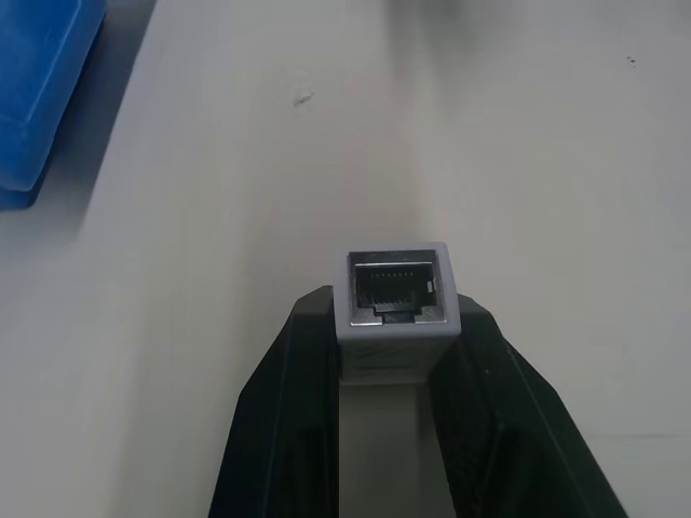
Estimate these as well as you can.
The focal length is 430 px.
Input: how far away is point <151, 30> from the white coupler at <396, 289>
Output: roughly 6.2 in
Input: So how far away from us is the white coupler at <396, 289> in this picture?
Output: I'd estimate 3.0 in.
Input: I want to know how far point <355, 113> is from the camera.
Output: It's about 5.5 in away.
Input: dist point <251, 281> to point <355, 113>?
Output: 2.6 in or so.
